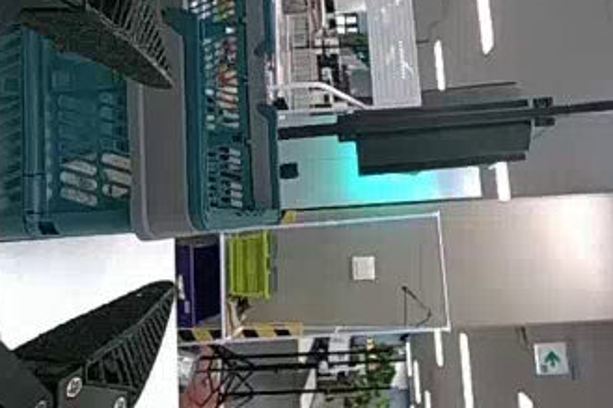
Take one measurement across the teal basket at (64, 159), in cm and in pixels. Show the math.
Physical size ≈ 15.6 cm
Edge pixels: (60, 52), (64, 236)
Size in pixels = √((64 − 60)² + (236 − 52)²) = 184 px
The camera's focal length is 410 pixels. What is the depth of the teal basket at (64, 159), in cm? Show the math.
Distance from the camera = focal length × physical size / size in pixels = 410 × 15.6 / 184 = 34.8 cm
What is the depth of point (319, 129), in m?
1.608
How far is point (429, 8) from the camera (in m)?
7.029
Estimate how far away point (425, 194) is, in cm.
234.2
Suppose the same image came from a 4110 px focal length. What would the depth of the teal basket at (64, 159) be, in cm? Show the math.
Distance from the camera = focal length × physical size / size in pixels = 4110 × 15.6 / 184 = 348.5 cm
